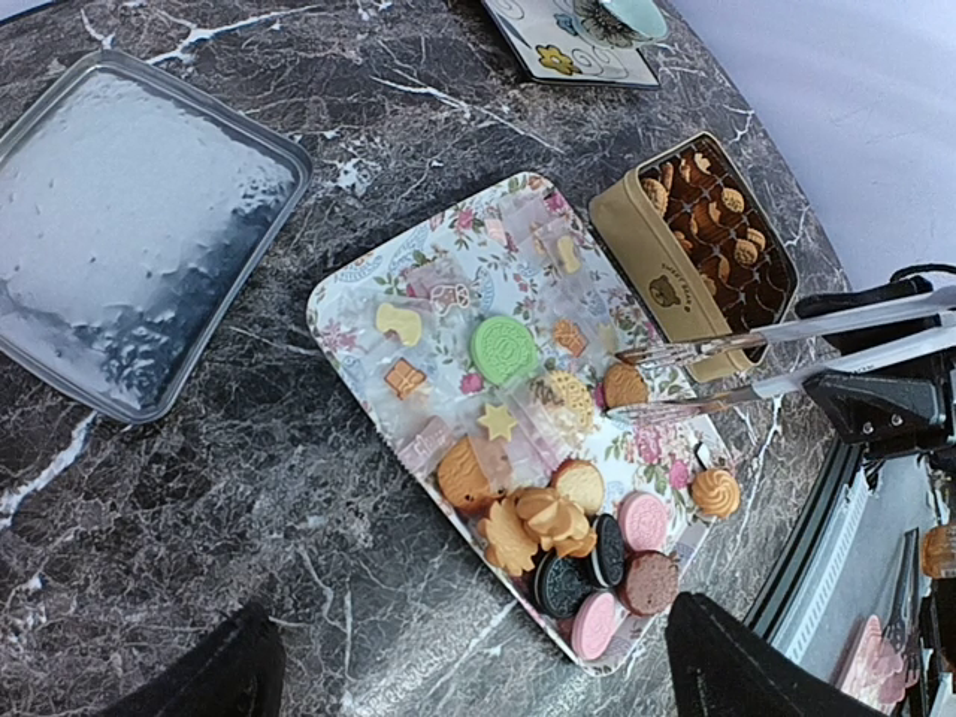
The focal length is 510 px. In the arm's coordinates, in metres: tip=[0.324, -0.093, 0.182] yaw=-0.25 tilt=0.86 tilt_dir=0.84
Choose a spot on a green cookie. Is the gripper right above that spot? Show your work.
Green cookie: at (502, 342)
Where the gripper would land: (317, 566)
Offset right in the image ≈ 0.102 m
Offset up in the image ≈ 0.127 m
Image right, in the arm's axes = (cos(yaw), sin(yaw)) = (cos(-0.25), sin(-0.25)) = (0.969, -0.247)
Image up, in the arm's axes = (-sin(yaw), cos(yaw)) = (0.247, 0.969)
Move = offset right · image right + offset up · image up = 0.102 · (0.969, -0.247) + 0.127 · (0.247, 0.969) = (0.130, 0.098) m
Target = tip + move = (0.324, -0.093) + (0.130, 0.098) = (0.454, 0.005) m
Length of the move = √(0.130² + 0.098²) = 0.163 m
Lined up (within 0.02 m)? 0.163 ≥ 0.02, so no
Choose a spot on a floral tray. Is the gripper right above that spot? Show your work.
Floral tray: at (496, 232)
Where the gripper would land: (317, 566)
Offset right in the image ≈ 0.104 m
Offset up in the image ≈ 0.208 m
Image right, in the arm's axes = (cos(yaw), sin(yaw)) = (cos(-0.25), sin(-0.25)) = (0.969, -0.247)
Image up, in the arm's axes = (-sin(yaw), cos(yaw)) = (0.247, 0.969)
Move = offset right · image right + offset up · image up = 0.104 · (0.969, -0.247) + 0.208 · (0.247, 0.969) = (0.152, 0.176) m
Target = tip + move = (0.324, -0.093) + (0.152, 0.176) = (0.476, 0.083) m
Length of the move = √(0.152² + 0.176²) = 0.233 m
Lined up (within 0.02 m)? 0.233 ≥ 0.02, so no
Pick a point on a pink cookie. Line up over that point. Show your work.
Pink cookie: at (595, 623)
Where the gripper would land: (317, 566)
Offset right in the image ≈ 0.161 m
Offset up in the image ≈ -0.044 m
Image right, in the arm's axes = (cos(yaw), sin(yaw)) = (cos(-0.25), sin(-0.25)) = (0.969, -0.247)
Image up, in the arm's axes = (-sin(yaw), cos(yaw)) = (0.247, 0.969)
Move = offset right · image right + offset up · image up = 0.161 · (0.969, -0.247) + (-0.044) · (0.247, 0.969) = (0.145, -0.082) m
Target = tip + move = (0.324, -0.093) + (0.145, -0.082) = (0.469, -0.175) m
Length of the move = √(0.145² + (-0.082)²) = 0.167 m
Lined up to begin with (within 0.02 m)? 0.167 ≥ 0.02, so no
